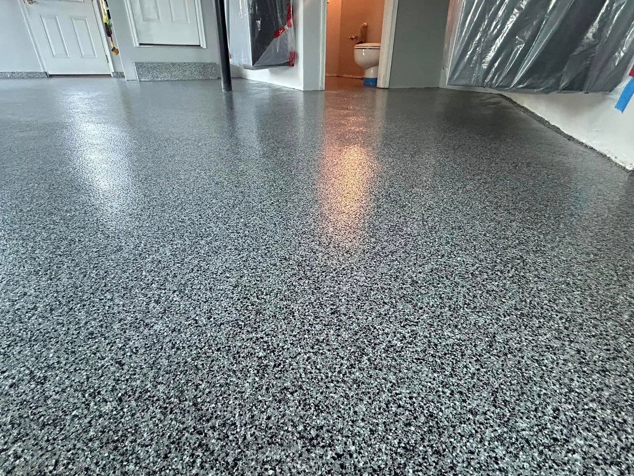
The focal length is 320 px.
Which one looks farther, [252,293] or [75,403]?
[252,293]

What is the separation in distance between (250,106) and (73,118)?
1.10 metres

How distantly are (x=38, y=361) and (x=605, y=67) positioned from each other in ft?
5.90

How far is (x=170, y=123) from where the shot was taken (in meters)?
1.80

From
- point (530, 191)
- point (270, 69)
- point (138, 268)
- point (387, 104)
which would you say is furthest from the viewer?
point (270, 69)

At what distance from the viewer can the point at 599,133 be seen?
53.5 inches

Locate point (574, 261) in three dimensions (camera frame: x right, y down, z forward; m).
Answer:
(0.50, 0.05, 0.63)

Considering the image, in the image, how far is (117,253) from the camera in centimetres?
63

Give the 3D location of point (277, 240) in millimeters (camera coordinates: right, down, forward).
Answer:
(-84, 5, 687)

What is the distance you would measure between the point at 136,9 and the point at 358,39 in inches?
131

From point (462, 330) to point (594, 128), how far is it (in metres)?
1.49

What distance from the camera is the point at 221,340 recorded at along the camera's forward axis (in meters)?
0.43

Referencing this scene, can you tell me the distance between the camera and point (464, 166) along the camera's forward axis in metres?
1.17

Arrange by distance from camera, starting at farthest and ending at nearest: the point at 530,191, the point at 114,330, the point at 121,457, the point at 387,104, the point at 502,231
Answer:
the point at 387,104 > the point at 530,191 > the point at 502,231 > the point at 114,330 > the point at 121,457

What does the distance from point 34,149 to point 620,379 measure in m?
1.85

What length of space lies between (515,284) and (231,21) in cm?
357

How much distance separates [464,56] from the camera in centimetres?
138

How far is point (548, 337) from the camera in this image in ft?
1.48

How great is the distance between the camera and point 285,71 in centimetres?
369

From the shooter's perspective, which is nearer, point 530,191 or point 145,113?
point 530,191

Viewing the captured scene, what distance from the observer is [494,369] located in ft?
1.31

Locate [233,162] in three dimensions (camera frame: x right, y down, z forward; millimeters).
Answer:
(-308, -277, 1183)

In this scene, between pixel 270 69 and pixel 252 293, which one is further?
pixel 270 69
